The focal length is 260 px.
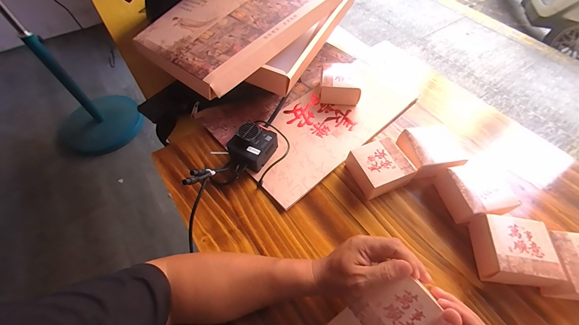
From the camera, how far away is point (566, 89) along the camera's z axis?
1.832m

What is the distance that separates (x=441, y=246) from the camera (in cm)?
43.1

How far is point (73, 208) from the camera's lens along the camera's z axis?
136.3 centimetres

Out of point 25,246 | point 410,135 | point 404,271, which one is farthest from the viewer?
point 25,246

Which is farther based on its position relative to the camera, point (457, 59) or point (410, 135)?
point (457, 59)

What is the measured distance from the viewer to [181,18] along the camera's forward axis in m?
0.587

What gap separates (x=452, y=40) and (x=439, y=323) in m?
2.518

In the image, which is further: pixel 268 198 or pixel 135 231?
pixel 135 231

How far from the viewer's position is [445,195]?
0.463 metres

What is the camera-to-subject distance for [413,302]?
299mm

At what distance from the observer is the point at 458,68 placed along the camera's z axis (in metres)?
1.920

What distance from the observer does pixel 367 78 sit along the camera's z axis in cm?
66.6

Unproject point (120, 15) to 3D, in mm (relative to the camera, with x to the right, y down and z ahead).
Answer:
(-665, -580, 1026)

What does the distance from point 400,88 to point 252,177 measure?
0.436m

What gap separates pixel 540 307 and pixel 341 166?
0.368m

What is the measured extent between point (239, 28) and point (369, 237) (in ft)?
1.554

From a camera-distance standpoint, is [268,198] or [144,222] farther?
[144,222]

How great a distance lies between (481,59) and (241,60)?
89.18 inches

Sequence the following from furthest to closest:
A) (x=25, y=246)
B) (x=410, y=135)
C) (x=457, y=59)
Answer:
(x=457, y=59)
(x=25, y=246)
(x=410, y=135)

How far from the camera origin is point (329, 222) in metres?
0.458

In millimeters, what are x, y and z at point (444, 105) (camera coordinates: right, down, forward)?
(380, -140, 637)

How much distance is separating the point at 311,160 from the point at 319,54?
0.357 metres

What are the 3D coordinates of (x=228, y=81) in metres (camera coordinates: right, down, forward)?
(-0.113, -0.151, 0.483)
